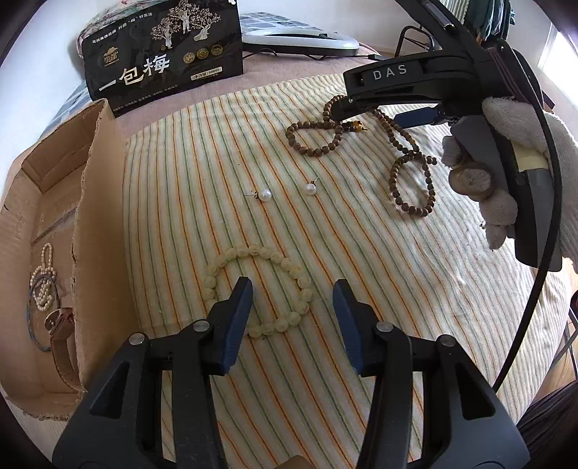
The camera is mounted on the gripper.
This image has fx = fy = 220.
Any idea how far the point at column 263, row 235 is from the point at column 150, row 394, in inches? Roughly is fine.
Approximately 4 in
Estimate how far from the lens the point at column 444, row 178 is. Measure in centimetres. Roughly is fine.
Approximately 18 cm
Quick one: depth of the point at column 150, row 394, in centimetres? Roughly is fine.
Approximately 5 cm
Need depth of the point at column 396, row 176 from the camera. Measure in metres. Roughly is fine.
Approximately 0.17 m
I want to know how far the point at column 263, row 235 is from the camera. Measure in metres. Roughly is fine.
Approximately 0.14 m
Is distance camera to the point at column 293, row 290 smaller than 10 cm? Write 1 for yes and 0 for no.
0
